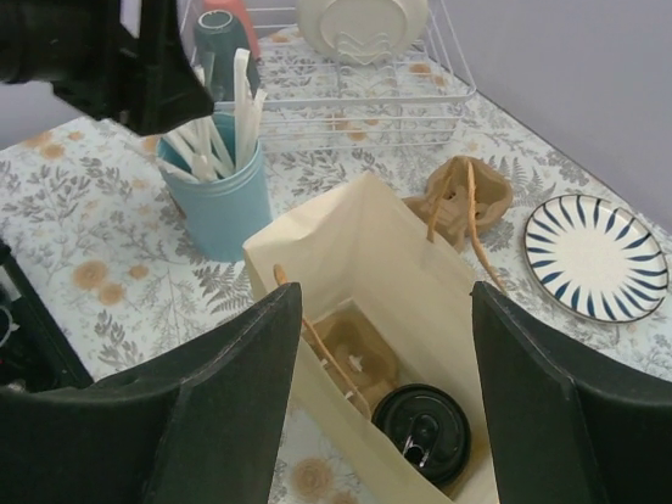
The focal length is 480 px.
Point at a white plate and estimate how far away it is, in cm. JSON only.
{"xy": [363, 7], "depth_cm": 70.3}
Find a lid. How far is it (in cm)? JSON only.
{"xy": [418, 415], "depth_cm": 41.8}
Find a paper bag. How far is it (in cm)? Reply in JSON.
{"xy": [353, 245], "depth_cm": 42.5}
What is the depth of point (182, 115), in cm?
35.6
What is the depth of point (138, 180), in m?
0.657
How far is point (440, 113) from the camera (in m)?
0.799
